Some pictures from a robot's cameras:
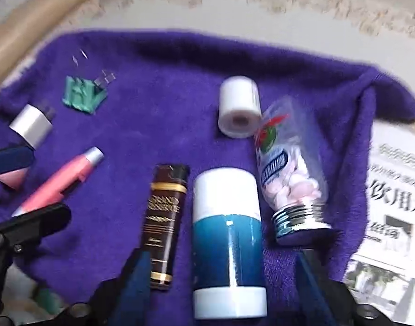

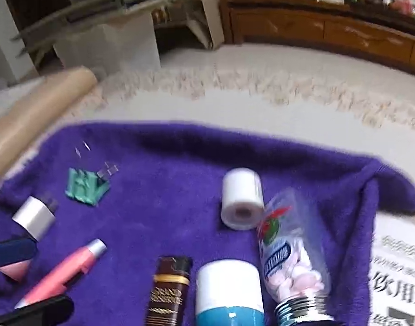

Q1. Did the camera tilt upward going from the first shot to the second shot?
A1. yes

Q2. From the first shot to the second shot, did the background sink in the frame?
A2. yes

